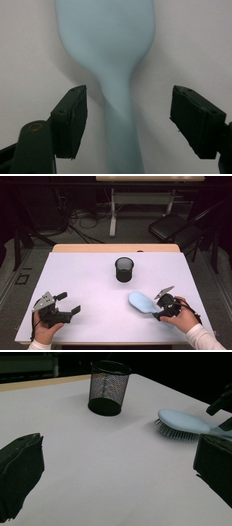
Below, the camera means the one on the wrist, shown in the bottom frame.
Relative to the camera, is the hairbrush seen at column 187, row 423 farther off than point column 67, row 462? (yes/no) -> yes
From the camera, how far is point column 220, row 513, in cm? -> Estimated at 22.0 centimetres.
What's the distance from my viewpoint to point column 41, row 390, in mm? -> It's 403 millimetres away.
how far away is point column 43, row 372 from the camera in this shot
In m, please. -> Close to 1.960 metres.
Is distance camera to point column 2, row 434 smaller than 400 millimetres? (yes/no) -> yes
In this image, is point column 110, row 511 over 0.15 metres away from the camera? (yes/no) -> yes
